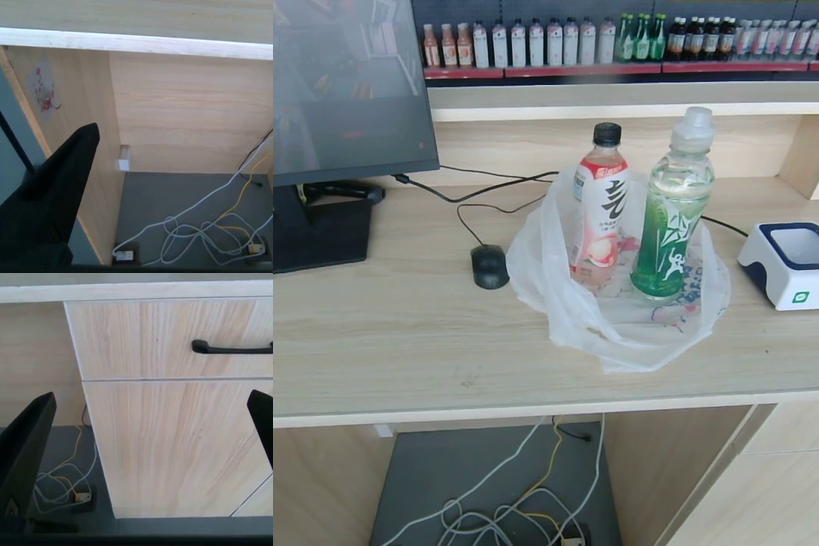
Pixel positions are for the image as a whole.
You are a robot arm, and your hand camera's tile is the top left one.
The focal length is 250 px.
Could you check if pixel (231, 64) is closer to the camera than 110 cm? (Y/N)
Y.

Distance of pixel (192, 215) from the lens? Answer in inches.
Somewhere near 43.6 in.

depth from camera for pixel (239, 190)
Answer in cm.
115.9 cm or so.

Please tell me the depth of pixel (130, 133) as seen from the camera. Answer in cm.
It's roughly 108.6 cm from the lens.

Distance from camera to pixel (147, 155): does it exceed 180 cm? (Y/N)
N.

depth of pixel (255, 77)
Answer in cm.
That's 83.4 cm.

